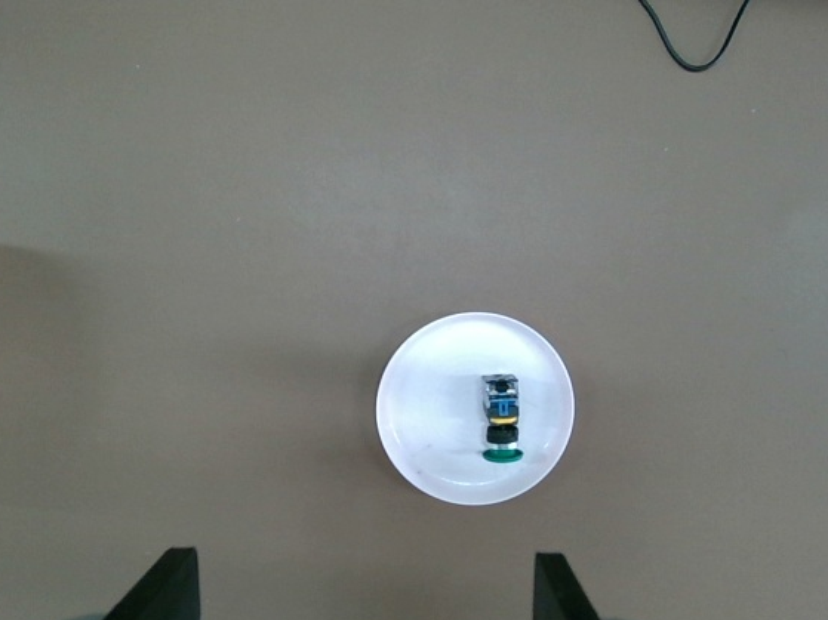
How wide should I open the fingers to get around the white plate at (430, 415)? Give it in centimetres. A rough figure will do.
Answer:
19 cm
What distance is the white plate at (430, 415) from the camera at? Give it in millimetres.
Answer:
551 mm
